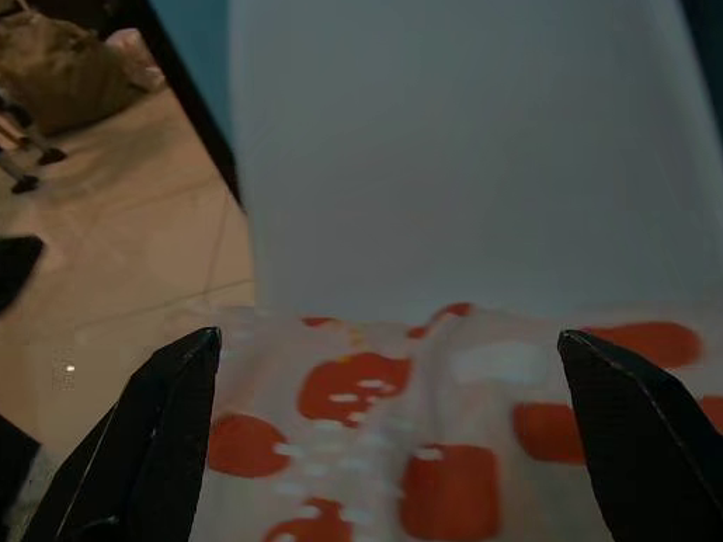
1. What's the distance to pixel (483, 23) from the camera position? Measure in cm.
~37.0 centimetres
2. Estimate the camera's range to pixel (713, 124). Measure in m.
~0.356 metres
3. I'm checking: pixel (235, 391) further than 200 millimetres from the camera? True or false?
true
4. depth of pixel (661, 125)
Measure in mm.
~363 millimetres
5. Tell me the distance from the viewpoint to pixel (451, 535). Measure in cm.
~27.1 centimetres
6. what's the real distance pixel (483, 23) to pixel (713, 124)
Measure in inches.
~6.1 inches
